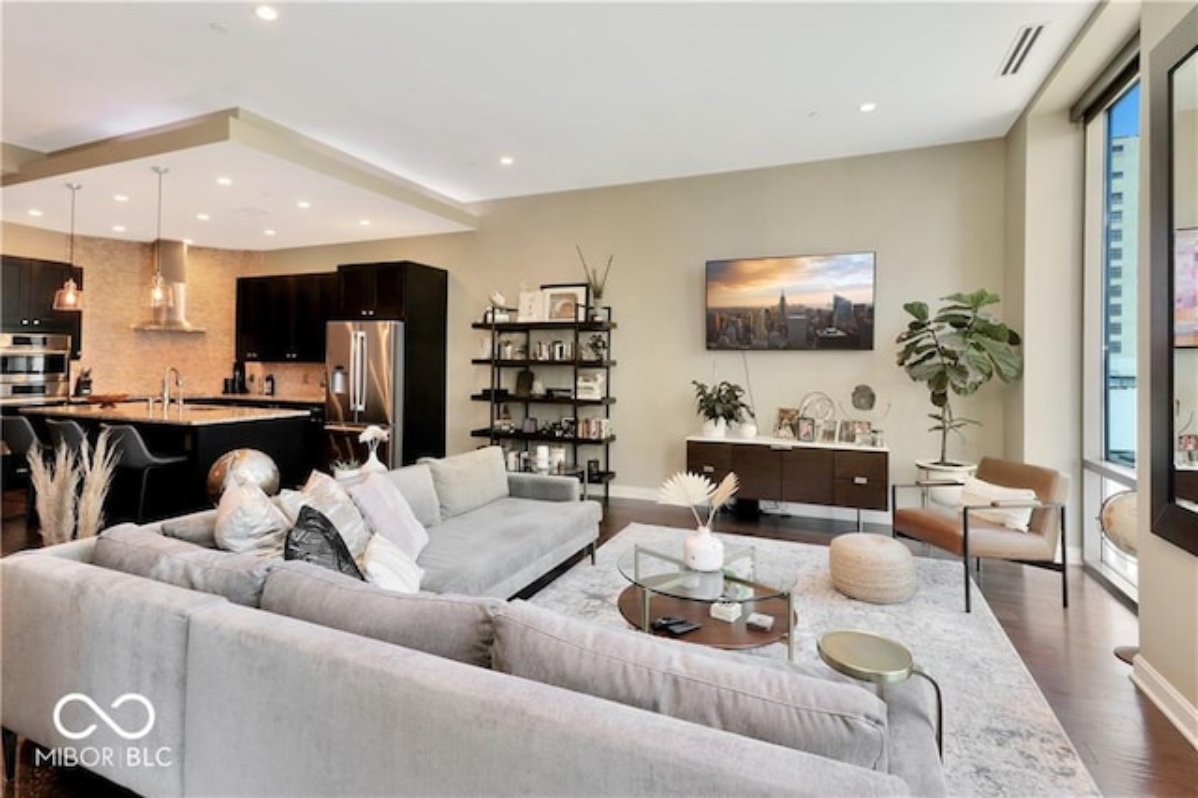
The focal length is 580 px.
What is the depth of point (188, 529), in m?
2.31
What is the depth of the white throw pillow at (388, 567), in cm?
228.5
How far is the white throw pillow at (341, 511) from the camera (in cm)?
250.6
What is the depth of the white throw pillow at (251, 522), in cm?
221.9
